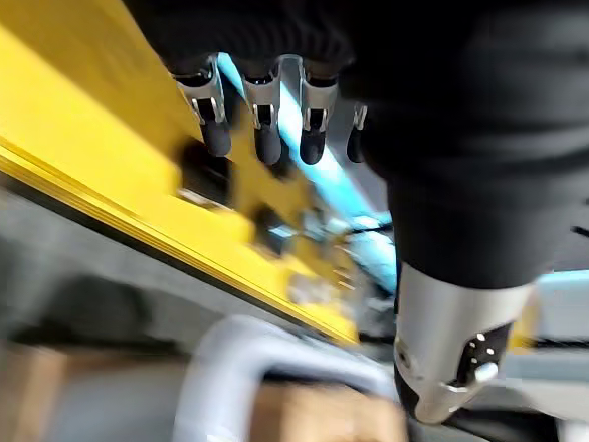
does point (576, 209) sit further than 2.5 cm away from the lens Yes
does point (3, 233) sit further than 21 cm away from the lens Yes
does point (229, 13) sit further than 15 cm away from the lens No
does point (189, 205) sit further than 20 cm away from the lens Yes
